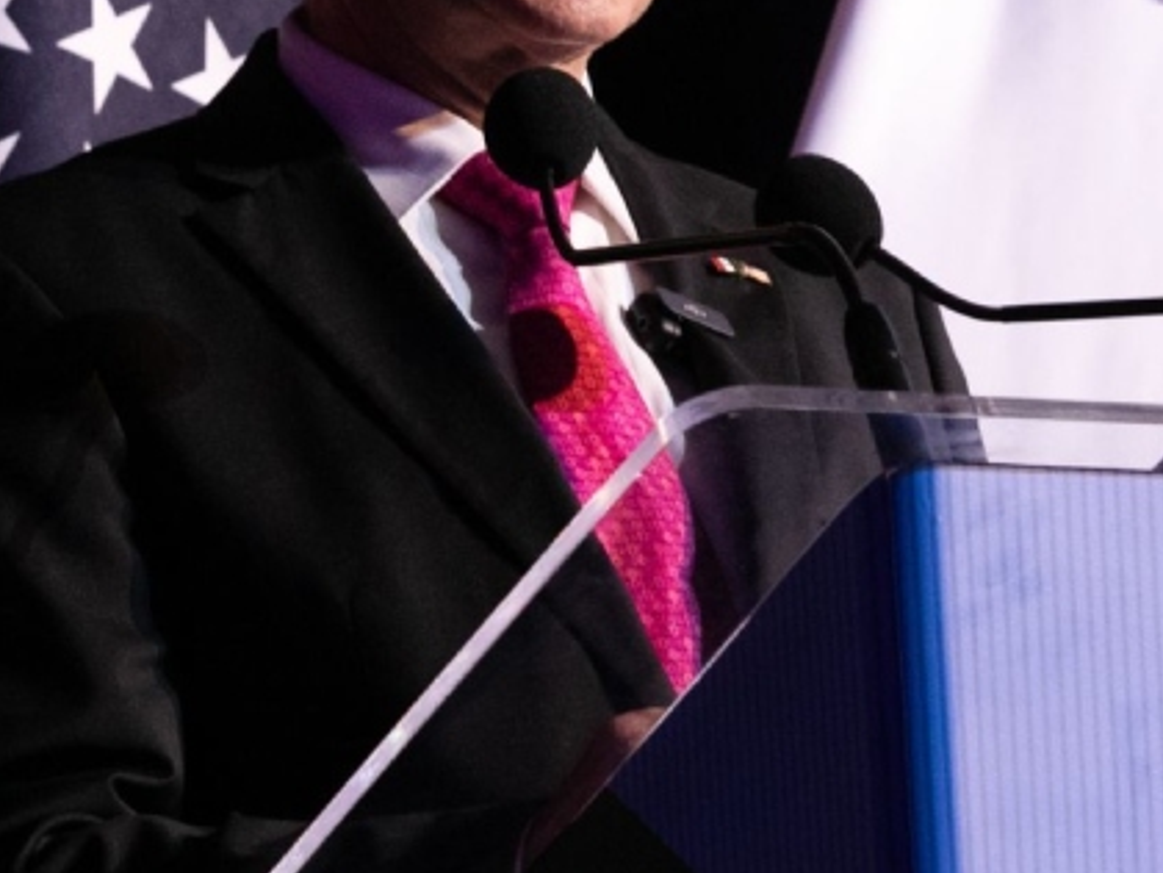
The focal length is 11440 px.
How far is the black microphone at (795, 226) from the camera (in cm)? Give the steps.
Edges: (486, 149), (886, 319)
True size across the line of sight ~ 14.5 cm
Size in pixels = sqrt((886 - 486)**2 + (319 - 149)**2) = 435 px
Distance = focal length * true size / size in pixels = 11440 * 14.5 / 435 = 381.3 cm
